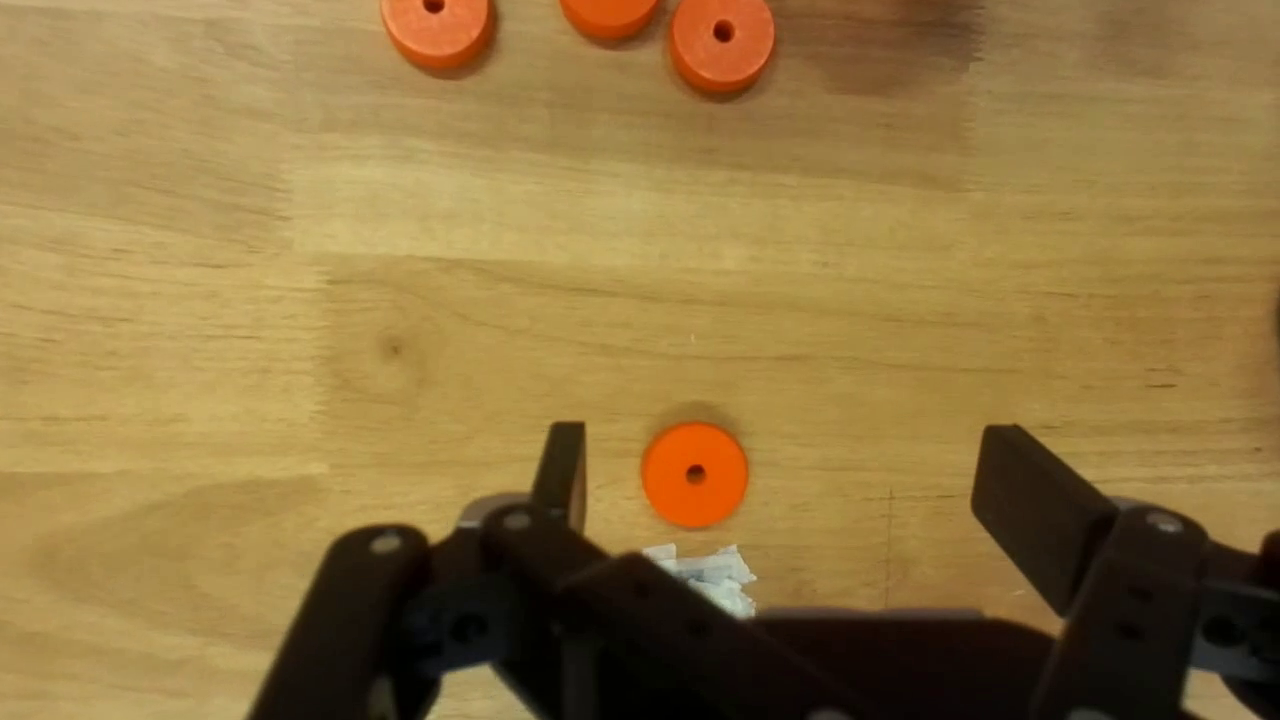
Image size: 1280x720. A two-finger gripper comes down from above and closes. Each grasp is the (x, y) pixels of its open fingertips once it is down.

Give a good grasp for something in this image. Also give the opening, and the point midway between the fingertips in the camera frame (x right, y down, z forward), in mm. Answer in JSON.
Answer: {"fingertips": [[634, 529], [748, 410]], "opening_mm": 59, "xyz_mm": [17, 38, 262]}

